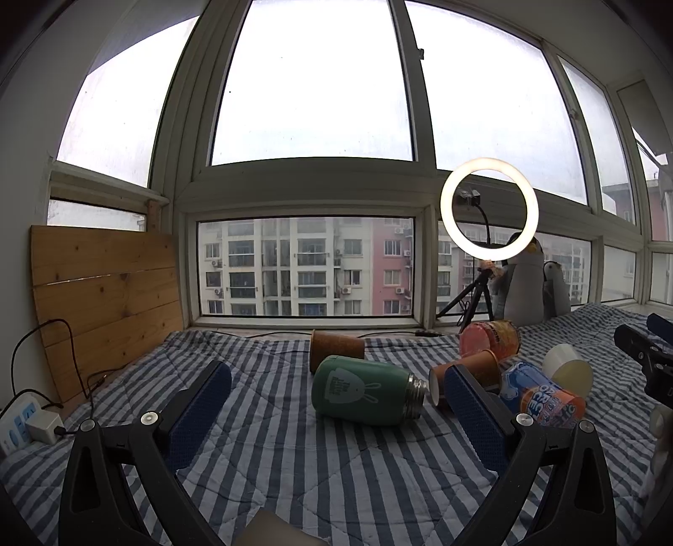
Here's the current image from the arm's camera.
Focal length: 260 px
Can you tell how far the point at (286, 422) is from the camera?
A. 27 centimetres
B. 15 centimetres
C. 48 centimetres
A

Need depth of the point at (243, 387) from the camera.
A. 34 centimetres
B. 76 centimetres
C. 51 centimetres
A

what depth is the point at (334, 390) at
A. 8 centimetres
B. 49 centimetres
C. 14 centimetres
D. 27 centimetres
D

does the point at (402, 328) exceed 90 centimetres in distance from the camera
A. No
B. Yes
A

What's the distance between the point at (501, 187) and the point at (379, 86)?
A. 95 centimetres
B. 187 centimetres
C. 24 centimetres
D. 48 centimetres
D

